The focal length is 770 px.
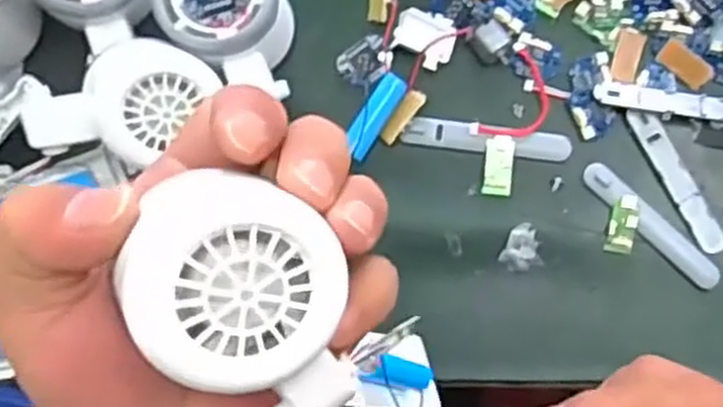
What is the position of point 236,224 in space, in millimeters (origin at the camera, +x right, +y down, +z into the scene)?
(-31, 6, 216)

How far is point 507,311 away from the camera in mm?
413

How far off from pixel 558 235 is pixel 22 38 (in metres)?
0.298

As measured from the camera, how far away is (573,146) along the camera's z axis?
41.8 centimetres

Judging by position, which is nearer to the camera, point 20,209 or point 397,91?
point 20,209

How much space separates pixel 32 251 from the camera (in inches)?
9.08

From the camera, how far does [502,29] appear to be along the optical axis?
0.418m

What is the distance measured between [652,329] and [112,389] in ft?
0.908

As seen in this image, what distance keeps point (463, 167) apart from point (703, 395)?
261 mm

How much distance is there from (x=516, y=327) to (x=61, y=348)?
239mm

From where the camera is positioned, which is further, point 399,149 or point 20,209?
point 399,149

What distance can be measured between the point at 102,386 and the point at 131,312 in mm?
50

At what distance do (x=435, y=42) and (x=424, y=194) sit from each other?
8.3 centimetres

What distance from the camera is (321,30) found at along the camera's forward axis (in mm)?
447

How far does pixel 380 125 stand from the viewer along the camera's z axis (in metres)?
0.426

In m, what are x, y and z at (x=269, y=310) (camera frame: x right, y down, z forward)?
(-0.024, 0.030, 0.221)

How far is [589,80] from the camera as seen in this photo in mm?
419

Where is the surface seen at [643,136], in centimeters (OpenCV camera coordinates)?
(15.8, -3.8, 41.2)

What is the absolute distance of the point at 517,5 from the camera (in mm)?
433

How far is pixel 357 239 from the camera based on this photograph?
231mm
